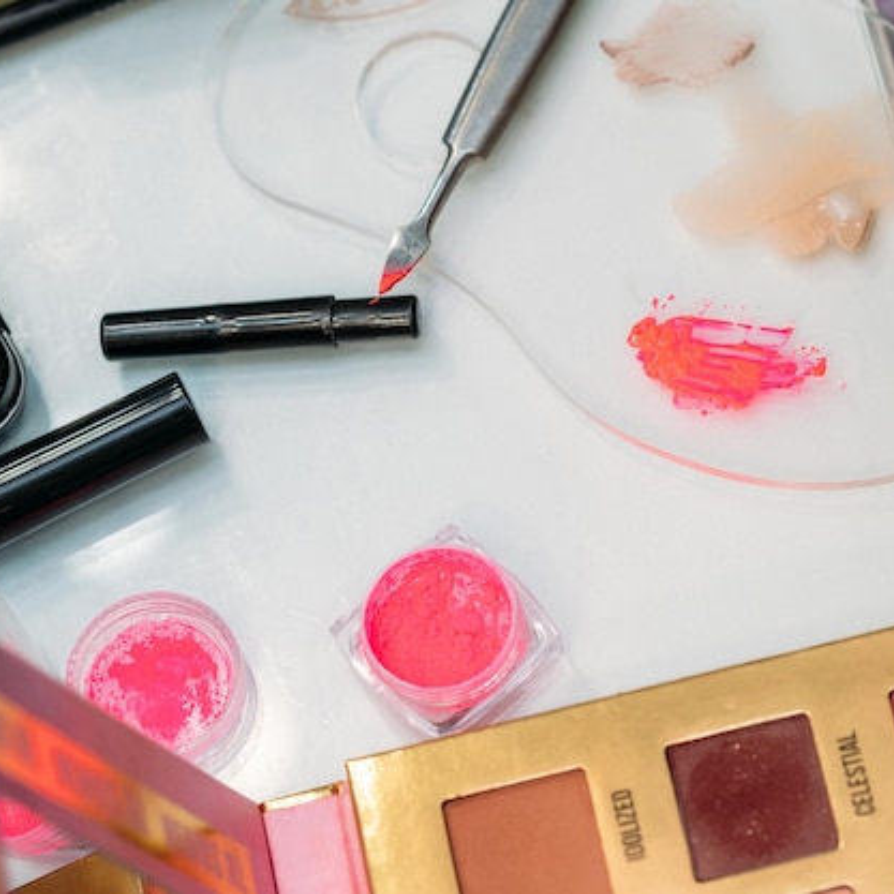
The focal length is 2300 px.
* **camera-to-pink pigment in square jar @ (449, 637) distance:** 41 cm.
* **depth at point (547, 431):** 42 cm.
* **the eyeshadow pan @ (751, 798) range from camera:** 39 cm.
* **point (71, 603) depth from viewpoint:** 42 cm.
